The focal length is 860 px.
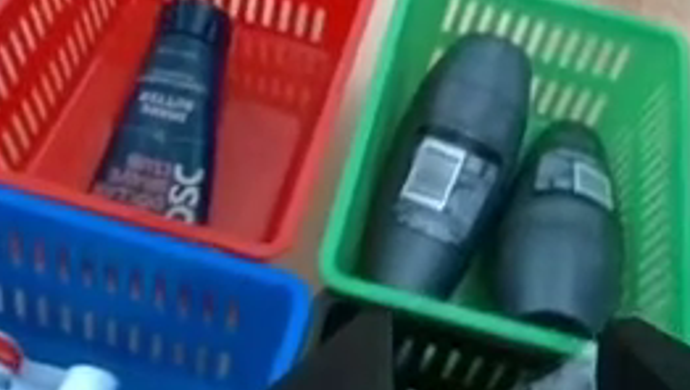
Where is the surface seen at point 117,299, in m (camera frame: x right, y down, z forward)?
(-0.066, 0.030, 0.252)

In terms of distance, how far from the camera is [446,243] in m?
0.286

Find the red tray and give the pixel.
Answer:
(143, 38)

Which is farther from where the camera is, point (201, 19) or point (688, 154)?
point (201, 19)

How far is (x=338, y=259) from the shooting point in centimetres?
24.7

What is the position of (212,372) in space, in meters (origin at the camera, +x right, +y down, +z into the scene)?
(-0.040, 0.055, 0.267)

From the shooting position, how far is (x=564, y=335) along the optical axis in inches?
10.15

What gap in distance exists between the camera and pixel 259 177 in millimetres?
324

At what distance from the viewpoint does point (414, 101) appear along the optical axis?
31.5cm

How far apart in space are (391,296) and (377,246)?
5.3cm

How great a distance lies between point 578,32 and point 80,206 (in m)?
0.199

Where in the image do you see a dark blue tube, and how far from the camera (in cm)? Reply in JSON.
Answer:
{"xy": [172, 104], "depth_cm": 30.4}

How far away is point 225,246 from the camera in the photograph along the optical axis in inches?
9.28

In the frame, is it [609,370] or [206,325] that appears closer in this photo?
[609,370]

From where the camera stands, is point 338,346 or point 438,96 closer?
point 338,346

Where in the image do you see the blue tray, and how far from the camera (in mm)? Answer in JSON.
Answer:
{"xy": [127, 306], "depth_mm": 255}

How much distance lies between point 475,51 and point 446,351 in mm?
124

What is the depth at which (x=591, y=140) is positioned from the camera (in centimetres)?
32.9

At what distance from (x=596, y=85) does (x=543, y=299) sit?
0.120 meters

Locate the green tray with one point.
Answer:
(522, 146)

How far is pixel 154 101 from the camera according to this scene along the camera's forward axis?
0.998 ft
